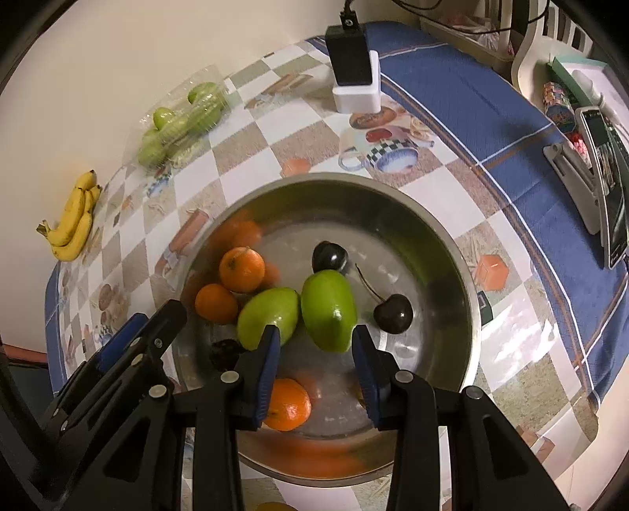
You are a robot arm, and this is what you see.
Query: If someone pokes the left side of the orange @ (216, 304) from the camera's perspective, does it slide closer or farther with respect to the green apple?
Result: Closer.
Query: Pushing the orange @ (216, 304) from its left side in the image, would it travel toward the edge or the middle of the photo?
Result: The middle.
